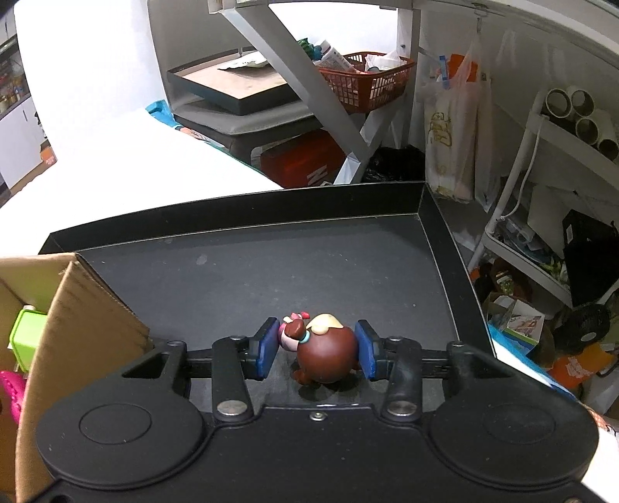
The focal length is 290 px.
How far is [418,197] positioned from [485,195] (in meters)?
0.31

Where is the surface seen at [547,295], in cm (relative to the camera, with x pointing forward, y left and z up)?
(47.0, -49.3, -8.6)

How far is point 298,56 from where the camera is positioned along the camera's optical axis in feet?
1.12

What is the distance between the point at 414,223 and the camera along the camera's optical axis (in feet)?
0.78

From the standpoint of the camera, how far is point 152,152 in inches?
15.16

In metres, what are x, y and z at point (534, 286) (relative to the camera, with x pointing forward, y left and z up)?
(0.514, -0.487, -0.072)

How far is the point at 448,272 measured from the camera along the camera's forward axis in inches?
7.58

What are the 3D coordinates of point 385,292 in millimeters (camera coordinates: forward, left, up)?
(201, -48, -27)

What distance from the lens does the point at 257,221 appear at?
0.801 feet

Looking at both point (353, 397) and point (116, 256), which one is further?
point (116, 256)

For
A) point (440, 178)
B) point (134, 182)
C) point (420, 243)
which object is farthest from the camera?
point (440, 178)

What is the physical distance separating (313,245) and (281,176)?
43.7 cm

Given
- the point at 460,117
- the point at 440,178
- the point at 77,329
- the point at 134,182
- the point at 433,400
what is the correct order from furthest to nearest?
1. the point at 440,178
2. the point at 460,117
3. the point at 134,182
4. the point at 433,400
5. the point at 77,329

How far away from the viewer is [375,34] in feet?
1.82

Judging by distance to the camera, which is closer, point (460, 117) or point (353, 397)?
point (353, 397)

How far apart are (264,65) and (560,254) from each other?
0.83 m

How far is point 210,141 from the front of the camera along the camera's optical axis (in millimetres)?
470

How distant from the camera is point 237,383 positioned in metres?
0.07

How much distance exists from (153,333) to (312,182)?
570 millimetres

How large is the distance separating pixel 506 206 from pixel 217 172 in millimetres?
475

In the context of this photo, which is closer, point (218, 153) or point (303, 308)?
point (303, 308)

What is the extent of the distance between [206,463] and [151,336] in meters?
0.18

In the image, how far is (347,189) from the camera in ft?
0.75
